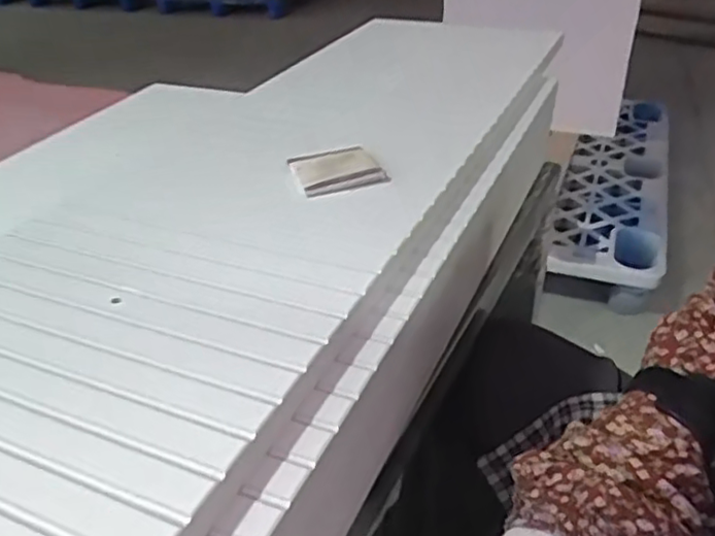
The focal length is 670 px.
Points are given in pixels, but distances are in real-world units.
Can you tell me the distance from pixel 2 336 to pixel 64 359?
0.07 metres

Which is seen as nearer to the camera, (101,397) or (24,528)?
(24,528)

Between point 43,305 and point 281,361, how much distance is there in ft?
0.72

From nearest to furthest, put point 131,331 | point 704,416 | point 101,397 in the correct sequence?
point 704,416 → point 101,397 → point 131,331

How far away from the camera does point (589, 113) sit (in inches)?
68.41

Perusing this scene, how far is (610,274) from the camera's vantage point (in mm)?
1435

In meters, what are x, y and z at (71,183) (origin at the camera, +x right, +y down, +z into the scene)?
(-0.275, -0.081, 0.644)

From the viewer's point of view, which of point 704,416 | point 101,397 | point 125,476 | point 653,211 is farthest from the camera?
point 653,211

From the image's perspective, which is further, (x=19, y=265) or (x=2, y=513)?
(x=19, y=265)

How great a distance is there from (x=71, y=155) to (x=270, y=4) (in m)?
1.63

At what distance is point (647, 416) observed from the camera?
364mm

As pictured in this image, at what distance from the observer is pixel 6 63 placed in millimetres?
2288

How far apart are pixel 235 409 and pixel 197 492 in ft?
0.21

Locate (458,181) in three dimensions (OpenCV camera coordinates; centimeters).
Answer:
(6.6, -5.6, 43.2)

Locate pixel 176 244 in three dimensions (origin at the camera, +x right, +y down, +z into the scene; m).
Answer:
(-0.173, -0.022, 0.638)

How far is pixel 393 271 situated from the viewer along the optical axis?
1.171ft

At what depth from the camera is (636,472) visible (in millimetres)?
342

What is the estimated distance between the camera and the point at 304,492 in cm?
25.3

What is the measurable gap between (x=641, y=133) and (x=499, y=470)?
5.172 ft

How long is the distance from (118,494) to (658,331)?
13.53 inches

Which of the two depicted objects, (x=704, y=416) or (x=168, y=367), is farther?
(x=168, y=367)

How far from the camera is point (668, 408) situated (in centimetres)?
36.6

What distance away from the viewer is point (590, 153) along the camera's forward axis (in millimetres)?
1739
